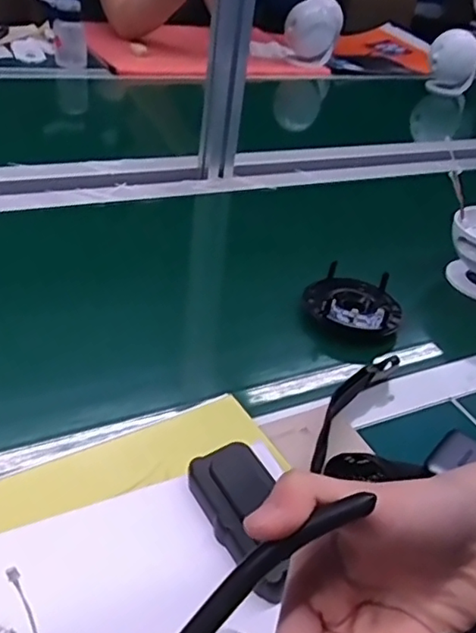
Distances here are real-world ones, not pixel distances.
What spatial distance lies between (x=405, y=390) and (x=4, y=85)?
1045mm

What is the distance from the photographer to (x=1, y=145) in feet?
4.22

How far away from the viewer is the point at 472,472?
0.26 m

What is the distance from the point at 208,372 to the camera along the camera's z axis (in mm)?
1089

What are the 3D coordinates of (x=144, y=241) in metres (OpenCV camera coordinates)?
(-0.152, -0.122, 0.983)

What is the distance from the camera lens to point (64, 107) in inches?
48.72

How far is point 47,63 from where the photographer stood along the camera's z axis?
1.20 meters

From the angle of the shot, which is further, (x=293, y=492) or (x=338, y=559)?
(x=338, y=559)

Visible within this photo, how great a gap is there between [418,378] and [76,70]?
0.97 metres

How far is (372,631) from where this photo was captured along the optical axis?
0.24 metres

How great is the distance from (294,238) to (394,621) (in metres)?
0.70

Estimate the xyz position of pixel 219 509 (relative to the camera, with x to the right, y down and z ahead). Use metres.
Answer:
(-0.012, 0.127, 0.390)

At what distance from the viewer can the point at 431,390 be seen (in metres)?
0.55

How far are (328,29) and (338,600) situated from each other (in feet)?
4.65

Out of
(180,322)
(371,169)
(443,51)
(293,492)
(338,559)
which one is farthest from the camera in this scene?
(443,51)

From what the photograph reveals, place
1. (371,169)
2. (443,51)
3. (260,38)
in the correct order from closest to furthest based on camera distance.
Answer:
1. (371,169)
2. (443,51)
3. (260,38)

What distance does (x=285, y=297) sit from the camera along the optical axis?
3.202 ft

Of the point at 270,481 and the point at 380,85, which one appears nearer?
the point at 270,481

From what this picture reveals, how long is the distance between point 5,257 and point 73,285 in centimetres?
11.4

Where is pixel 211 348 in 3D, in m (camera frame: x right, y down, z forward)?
(-0.047, 0.058, 1.071)

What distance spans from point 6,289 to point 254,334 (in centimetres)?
41.3

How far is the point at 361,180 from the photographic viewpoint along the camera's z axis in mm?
961

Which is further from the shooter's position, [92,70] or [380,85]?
[380,85]
